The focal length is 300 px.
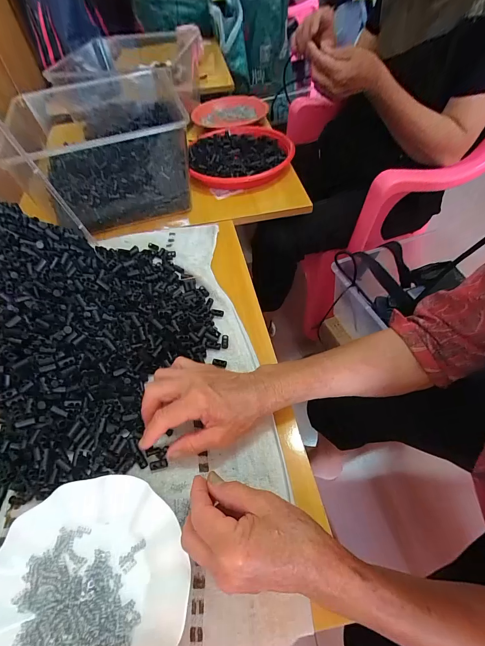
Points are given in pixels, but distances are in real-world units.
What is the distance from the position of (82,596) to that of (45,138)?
0.820 m

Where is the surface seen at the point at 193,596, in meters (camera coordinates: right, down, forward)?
(-0.044, 0.248, 0.226)

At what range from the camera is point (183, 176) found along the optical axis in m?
0.573

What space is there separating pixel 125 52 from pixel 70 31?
236 mm

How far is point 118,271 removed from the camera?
0.453 meters

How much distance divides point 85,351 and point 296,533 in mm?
311

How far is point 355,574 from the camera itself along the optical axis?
184 millimetres

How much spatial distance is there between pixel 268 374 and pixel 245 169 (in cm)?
49.7

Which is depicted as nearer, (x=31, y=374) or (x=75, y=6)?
(x=31, y=374)

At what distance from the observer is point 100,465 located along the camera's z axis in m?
0.295

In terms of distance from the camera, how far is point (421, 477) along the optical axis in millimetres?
690

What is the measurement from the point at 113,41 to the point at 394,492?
1.553 metres

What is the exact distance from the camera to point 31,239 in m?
0.421

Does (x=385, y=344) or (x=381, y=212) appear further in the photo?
(x=381, y=212)

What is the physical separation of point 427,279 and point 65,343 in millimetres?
812

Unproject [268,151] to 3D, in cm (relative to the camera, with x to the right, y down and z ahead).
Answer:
(5.6, -35.7, 72.3)

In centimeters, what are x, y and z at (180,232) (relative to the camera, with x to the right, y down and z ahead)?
(-11.3, -15.4, 57.7)

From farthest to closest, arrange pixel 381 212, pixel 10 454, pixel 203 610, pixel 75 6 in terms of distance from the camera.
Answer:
pixel 75 6, pixel 381 212, pixel 10 454, pixel 203 610

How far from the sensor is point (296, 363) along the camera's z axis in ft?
1.093

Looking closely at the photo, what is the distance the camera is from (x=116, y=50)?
1118mm

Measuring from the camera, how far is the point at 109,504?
0.885ft

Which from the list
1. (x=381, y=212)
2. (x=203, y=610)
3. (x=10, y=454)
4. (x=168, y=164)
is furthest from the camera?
(x=381, y=212)

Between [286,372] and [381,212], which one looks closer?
[286,372]
